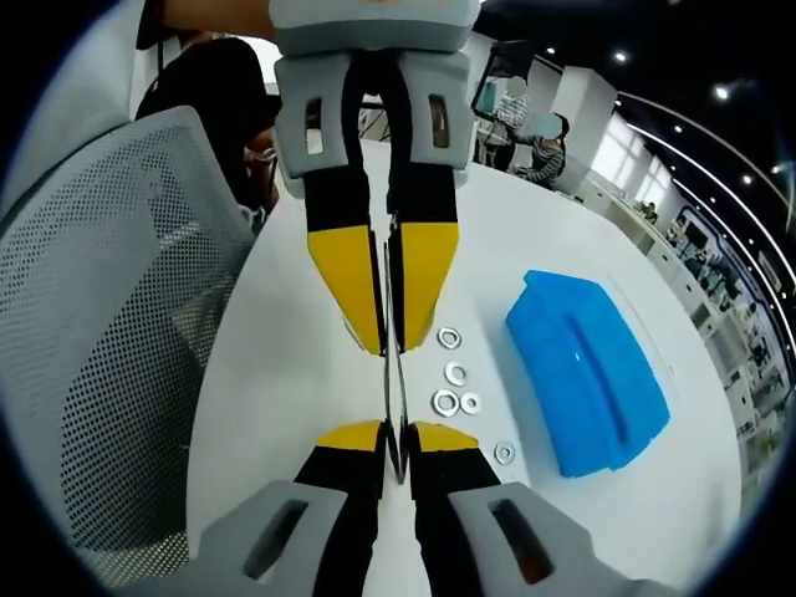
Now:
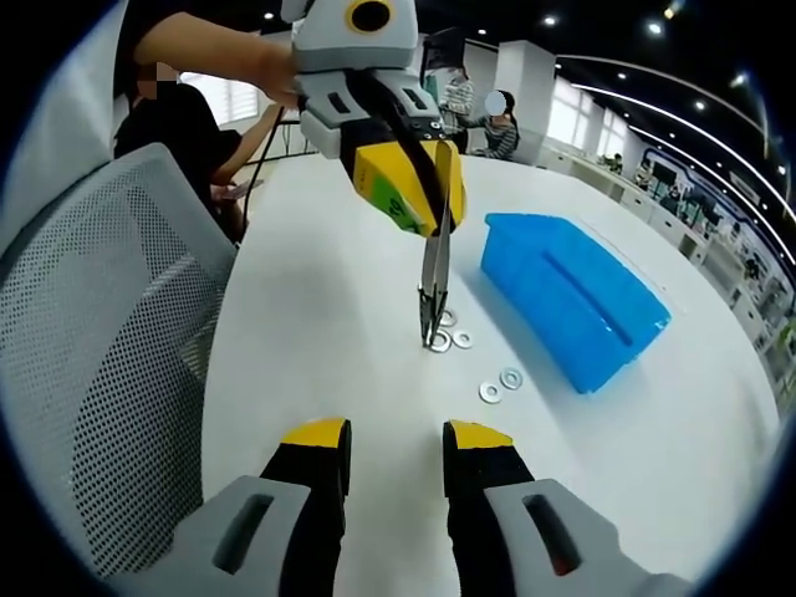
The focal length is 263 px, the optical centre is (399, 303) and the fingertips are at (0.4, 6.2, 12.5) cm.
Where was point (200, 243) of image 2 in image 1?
[218, 219]
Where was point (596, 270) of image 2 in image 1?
[614, 349]
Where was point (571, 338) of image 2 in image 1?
[570, 419]
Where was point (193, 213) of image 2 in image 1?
[214, 188]
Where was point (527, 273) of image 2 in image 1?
[549, 339]
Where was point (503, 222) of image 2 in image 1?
[540, 281]
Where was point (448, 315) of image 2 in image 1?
[461, 373]
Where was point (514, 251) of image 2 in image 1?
[542, 314]
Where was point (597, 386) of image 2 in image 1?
[582, 473]
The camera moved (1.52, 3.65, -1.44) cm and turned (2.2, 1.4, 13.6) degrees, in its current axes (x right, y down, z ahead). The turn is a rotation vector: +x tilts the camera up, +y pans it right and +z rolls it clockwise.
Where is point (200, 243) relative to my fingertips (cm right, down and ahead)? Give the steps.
Match in image 1: (218, 219)
Lens distortion: too large to triangulate
Depth by eye ≈ 20.3 cm
Right of the camera ≈ -19.8 cm
Down from the camera ≈ -6.1 cm
Offset = (right, down, depth) - fingertips = (-19.8, -6.1, 20.3) - (0.4, 6.2, 12.5) = (-20.2, -12.3, 7.8) cm
Is that point where the fingertips would close? no
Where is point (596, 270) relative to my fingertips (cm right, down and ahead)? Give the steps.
Match in image 1: (614, 349)
Lens distortion: too large to triangulate
Depth by eye ≈ 21.3 cm
Right of the camera ≈ 20.2 cm
Down from the camera ≈ -3.4 cm
Offset = (right, down, depth) - fingertips = (20.2, -3.4, 21.3) - (0.4, 6.2, 12.5) = (19.8, -9.6, 8.8) cm
Is that point where the fingertips would close? no
